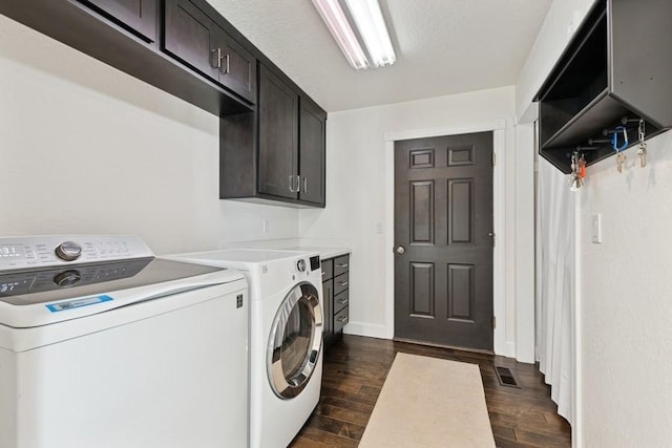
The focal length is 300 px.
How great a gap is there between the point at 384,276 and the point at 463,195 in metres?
1.09

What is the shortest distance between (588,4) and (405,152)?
5.95 feet

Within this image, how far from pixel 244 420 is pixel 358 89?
259cm

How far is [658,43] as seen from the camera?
820 mm

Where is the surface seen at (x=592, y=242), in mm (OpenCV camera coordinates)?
(1127, 83, 1336)

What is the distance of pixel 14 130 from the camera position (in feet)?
3.99

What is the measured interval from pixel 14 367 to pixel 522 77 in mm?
3122

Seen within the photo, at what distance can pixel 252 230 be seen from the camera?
2.61 metres

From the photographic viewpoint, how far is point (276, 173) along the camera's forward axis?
2.38 metres

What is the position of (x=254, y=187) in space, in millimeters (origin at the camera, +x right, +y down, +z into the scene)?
(-569, -257, 2127)

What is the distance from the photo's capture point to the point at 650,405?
3.02 feet

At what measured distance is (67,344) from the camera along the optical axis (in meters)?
0.69

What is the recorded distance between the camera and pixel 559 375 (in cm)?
187

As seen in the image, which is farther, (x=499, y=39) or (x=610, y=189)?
(x=499, y=39)

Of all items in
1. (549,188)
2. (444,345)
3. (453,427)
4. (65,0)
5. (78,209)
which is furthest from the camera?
(444,345)

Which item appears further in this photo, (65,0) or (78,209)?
(78,209)

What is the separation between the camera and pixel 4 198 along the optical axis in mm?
1193

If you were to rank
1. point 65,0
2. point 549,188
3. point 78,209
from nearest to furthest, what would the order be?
point 65,0 → point 78,209 → point 549,188

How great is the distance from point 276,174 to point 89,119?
117 centimetres

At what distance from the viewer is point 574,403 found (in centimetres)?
146

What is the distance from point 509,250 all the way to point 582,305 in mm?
1323

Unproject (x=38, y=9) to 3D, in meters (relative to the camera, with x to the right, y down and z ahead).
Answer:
(-1.10, -0.79, 1.13)

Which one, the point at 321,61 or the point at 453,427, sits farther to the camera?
the point at 321,61
